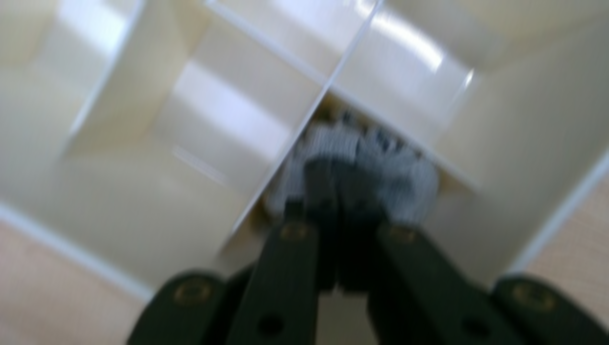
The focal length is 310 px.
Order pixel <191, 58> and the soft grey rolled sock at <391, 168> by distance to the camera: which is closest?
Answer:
The soft grey rolled sock at <391, 168>, by the look of it.
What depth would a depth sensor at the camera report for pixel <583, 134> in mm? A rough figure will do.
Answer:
It's roughly 74mm from the lens.
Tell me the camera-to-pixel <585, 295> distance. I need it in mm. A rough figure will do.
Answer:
Close to 157mm.
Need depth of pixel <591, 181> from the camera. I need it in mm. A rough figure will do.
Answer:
Estimated at 67mm.
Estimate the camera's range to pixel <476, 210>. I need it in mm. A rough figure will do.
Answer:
About 93mm.
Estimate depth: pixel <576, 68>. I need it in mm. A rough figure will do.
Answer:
It's roughly 89mm from the lens.
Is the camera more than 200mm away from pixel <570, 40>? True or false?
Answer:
false
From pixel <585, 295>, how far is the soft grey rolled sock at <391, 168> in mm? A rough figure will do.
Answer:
Straight line: 147mm.
